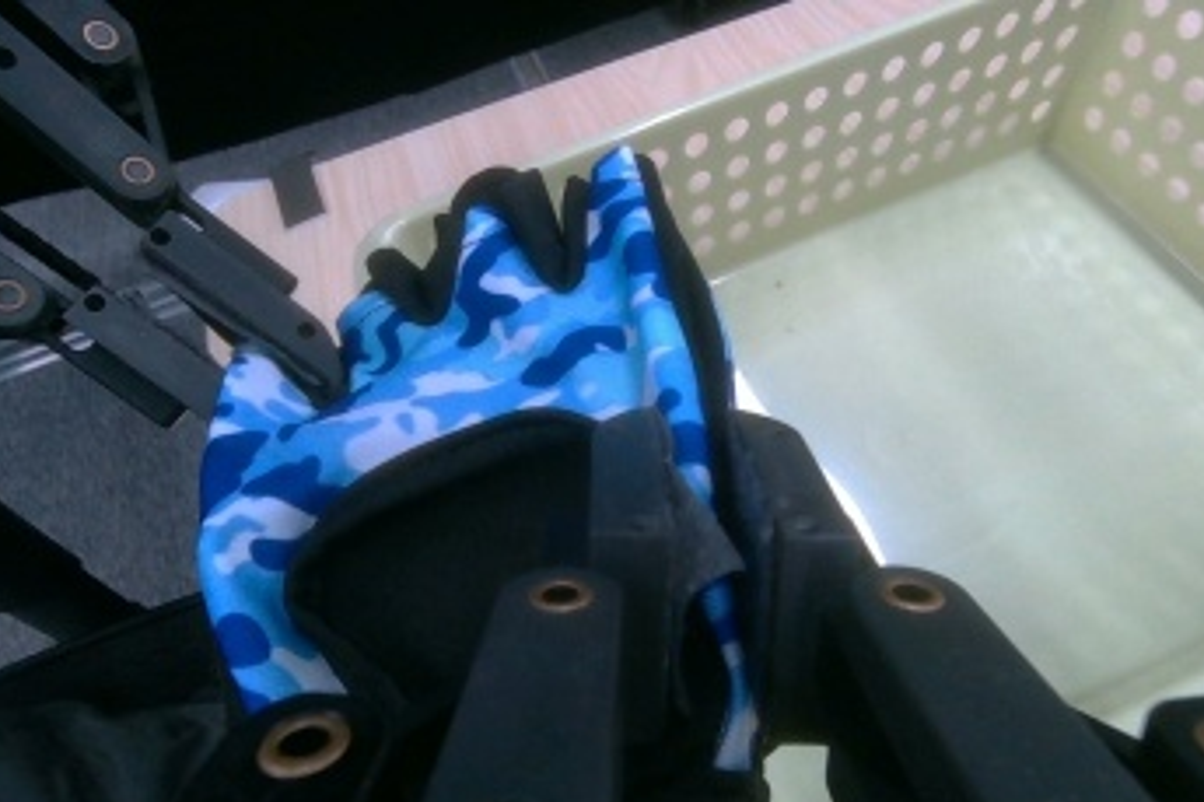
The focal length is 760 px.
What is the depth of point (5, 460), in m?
1.15
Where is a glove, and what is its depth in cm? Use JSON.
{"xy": [554, 320], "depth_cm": 10.4}
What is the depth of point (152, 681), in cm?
43.0
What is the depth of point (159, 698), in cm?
42.0
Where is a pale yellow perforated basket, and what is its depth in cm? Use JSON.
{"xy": [1034, 274], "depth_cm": 29.2}
